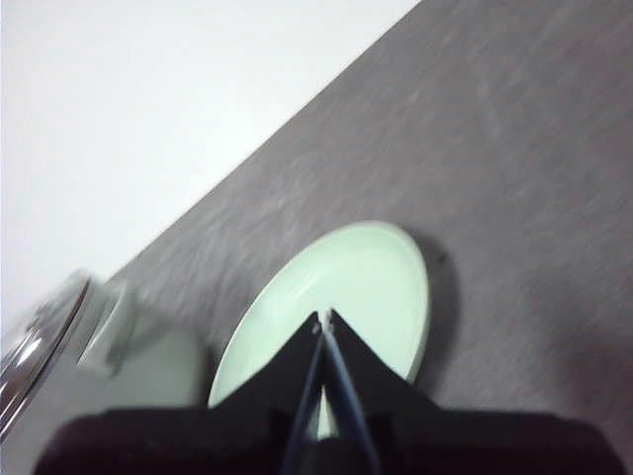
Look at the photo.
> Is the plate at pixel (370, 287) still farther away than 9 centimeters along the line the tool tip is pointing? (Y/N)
Y
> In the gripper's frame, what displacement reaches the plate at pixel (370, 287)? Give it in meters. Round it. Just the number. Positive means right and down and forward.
(+0.03, +0.08, +0.18)
